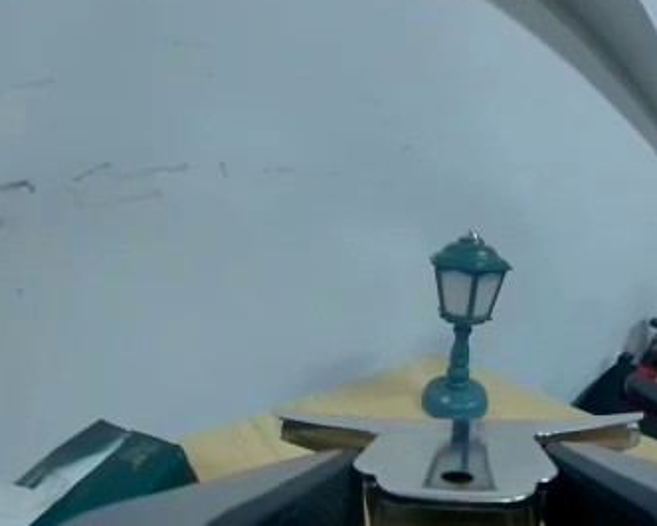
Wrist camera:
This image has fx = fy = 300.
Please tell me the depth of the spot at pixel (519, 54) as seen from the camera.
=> 40.8 centimeters
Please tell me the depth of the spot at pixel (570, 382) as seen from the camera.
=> 63.1 centimeters
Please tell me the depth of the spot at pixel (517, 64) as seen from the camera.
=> 41.0 centimeters
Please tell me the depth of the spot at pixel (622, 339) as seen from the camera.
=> 74.9 centimeters
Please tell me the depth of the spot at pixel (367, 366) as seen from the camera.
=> 40.6 centimeters
